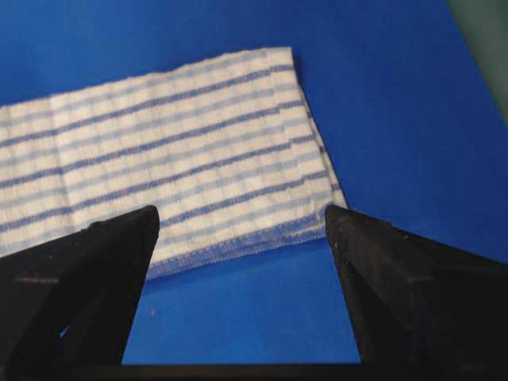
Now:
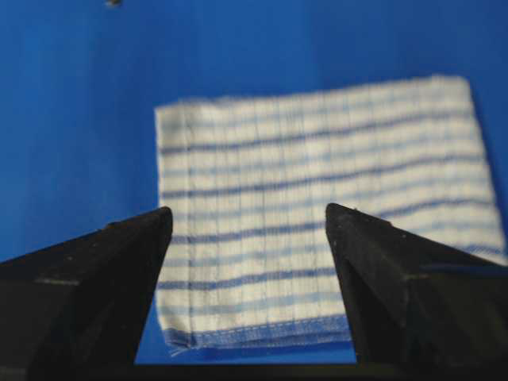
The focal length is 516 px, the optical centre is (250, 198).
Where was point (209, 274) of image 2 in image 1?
out of view
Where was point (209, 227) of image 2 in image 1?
out of view
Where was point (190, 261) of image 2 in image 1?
out of view
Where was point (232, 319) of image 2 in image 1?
out of view
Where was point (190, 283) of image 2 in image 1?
out of view
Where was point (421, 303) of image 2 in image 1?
on the gripper
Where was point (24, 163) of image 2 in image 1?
out of view
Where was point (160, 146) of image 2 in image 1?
out of view
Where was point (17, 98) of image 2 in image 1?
out of view
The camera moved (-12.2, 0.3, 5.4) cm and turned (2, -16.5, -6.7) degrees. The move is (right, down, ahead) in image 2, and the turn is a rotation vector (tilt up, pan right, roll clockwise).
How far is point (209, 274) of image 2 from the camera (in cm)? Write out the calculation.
In image 1: out of view, so can't triangulate
Depth by eye ≈ 27.4 cm
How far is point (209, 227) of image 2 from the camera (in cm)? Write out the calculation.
In image 1: out of view, so can't triangulate
Depth by eye ≈ 28.5 cm
